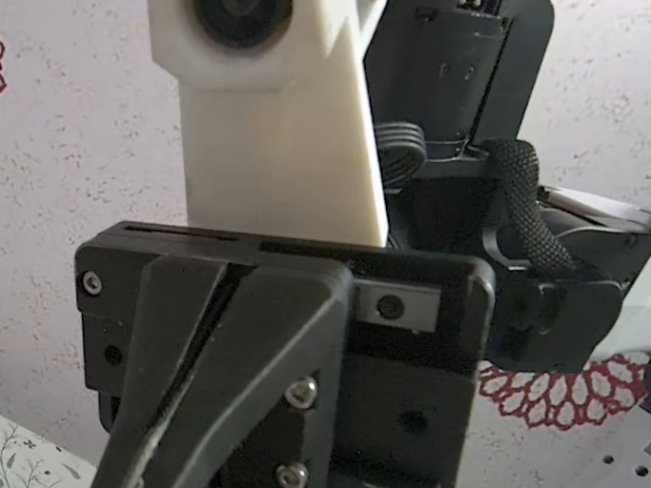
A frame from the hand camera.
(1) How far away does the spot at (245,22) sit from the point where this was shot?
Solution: 13.3 cm
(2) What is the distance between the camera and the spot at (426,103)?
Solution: 22.5 cm
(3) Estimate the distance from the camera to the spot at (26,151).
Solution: 64.3 cm
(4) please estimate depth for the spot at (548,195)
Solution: 33.9 cm
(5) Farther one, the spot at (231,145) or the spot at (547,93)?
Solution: the spot at (547,93)
